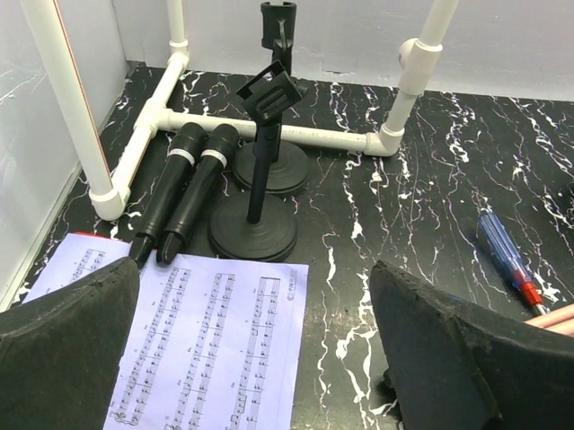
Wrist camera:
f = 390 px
The approach depth from the fingertips to the screwdriver located at (495,240) is about 7.8 inches.
Compared with the jaws, the screwdriver located at (495,240) is off to the right.
